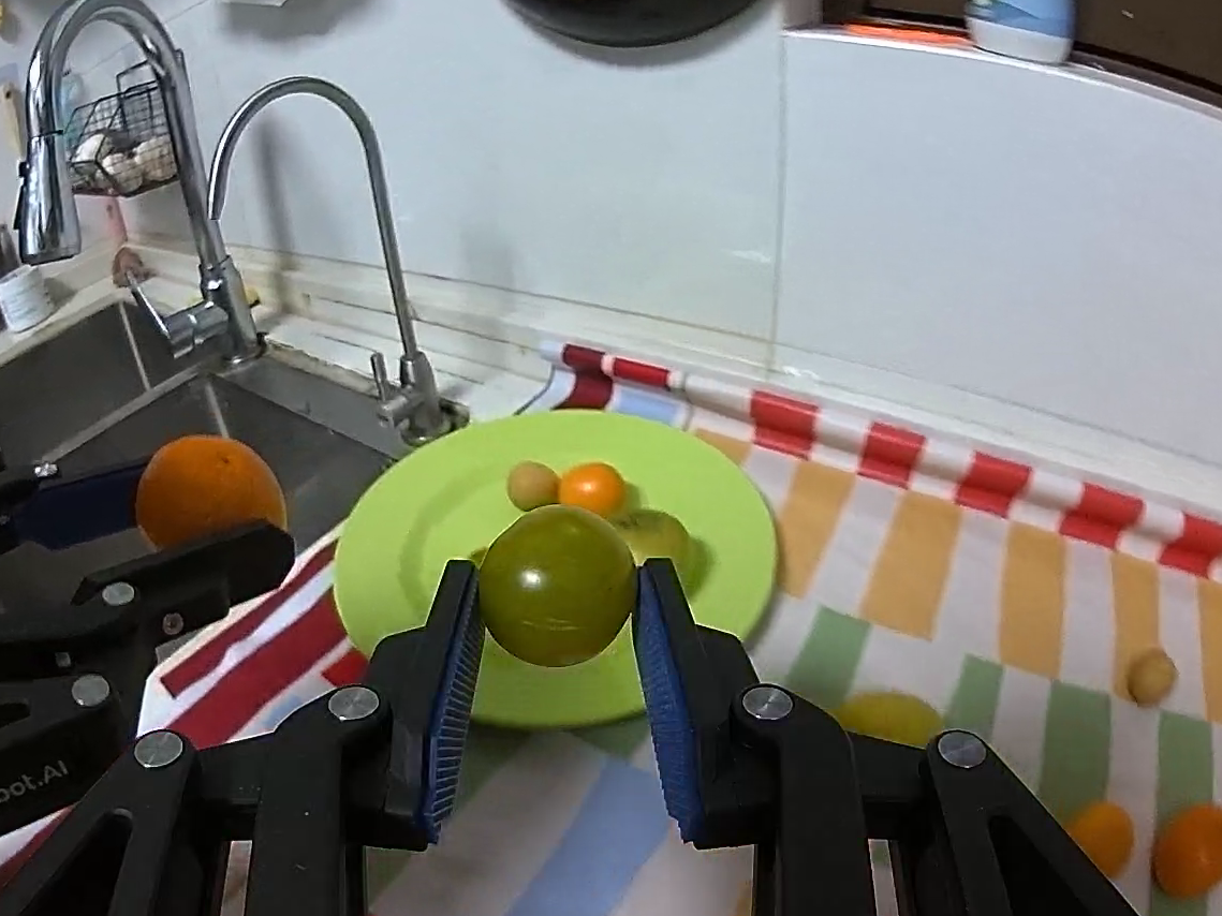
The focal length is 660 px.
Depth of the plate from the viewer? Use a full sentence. The z-distance from the camera to the plate is 0.354 m.
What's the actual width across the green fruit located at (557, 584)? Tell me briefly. The green fruit located at (557, 584) measures 0.028 m across.
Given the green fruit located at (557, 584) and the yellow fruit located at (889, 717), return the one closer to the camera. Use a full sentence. Of the two, the green fruit located at (557, 584) and the yellow fruit located at (889, 717), the one nearest the camera is the green fruit.
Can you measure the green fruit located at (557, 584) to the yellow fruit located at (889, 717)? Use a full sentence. The segment joining the green fruit located at (557, 584) and the yellow fruit located at (889, 717) has a length of 0.217 m.
